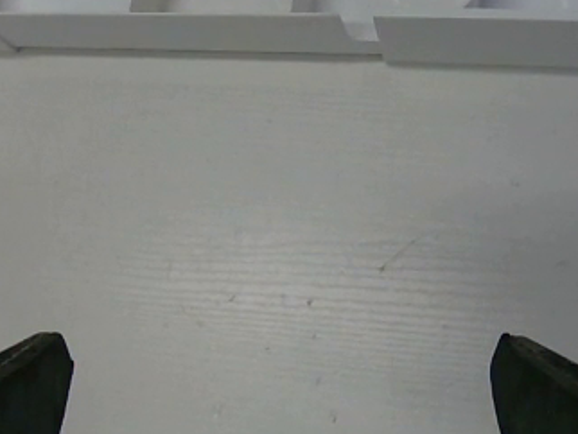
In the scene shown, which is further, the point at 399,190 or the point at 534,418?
the point at 399,190

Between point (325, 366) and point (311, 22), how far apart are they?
152 mm

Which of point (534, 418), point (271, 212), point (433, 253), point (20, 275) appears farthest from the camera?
point (20, 275)

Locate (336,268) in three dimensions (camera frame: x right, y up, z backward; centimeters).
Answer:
(2.1, -2.3, -31.8)

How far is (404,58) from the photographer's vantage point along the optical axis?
328mm

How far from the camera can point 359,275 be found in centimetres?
31.4

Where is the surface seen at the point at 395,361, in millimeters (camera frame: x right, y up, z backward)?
(46, -62, -301)

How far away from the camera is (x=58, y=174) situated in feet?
1.197

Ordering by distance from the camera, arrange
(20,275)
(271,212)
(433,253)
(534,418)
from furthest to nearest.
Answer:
(20,275)
(271,212)
(433,253)
(534,418)

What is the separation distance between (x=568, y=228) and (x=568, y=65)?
0.072m

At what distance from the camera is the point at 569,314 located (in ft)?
0.950

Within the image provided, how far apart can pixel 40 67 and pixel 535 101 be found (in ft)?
0.836

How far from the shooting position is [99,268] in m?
0.346

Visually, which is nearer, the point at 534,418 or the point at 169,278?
the point at 534,418

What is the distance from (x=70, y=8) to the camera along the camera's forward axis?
0.383 m

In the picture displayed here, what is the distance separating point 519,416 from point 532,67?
224mm

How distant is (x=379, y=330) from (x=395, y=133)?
9.0 centimetres

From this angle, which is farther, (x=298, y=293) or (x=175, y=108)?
(x=175, y=108)

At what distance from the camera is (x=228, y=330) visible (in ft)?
1.059

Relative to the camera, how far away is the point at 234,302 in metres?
0.325

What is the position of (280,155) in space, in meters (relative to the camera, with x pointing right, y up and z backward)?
(-0.004, 0.029, -0.338)

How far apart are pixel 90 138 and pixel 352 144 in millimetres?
137

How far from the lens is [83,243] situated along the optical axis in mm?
352
